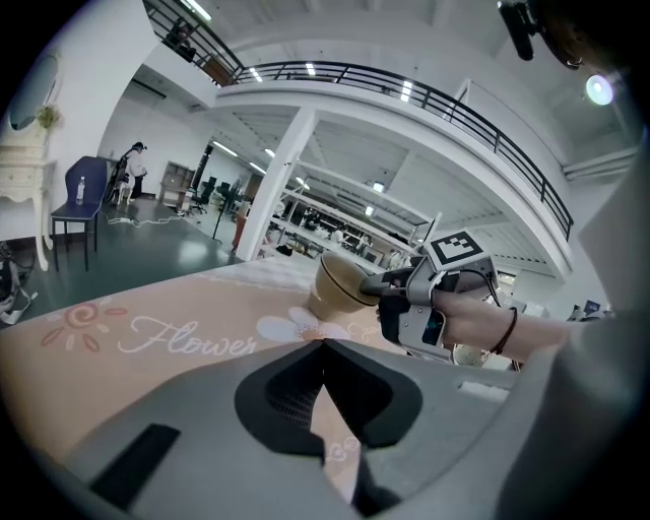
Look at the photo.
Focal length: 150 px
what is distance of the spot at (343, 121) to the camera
1.63 m
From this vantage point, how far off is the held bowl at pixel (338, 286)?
0.21 m
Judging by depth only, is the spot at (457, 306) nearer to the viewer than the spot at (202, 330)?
Yes
